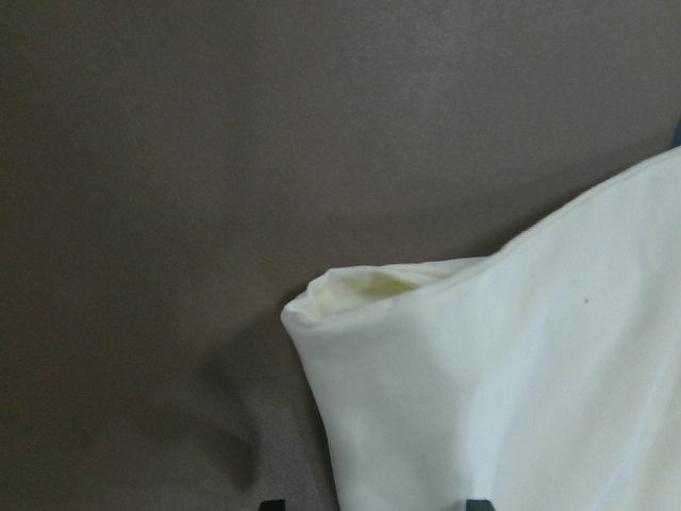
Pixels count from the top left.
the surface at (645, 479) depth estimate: 24.2 centimetres
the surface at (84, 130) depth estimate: 13.6 centimetres
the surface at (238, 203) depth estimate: 15.5 centimetres
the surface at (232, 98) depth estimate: 15.1 centimetres
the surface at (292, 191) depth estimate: 16.1 centimetres
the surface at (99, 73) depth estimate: 13.6 centimetres
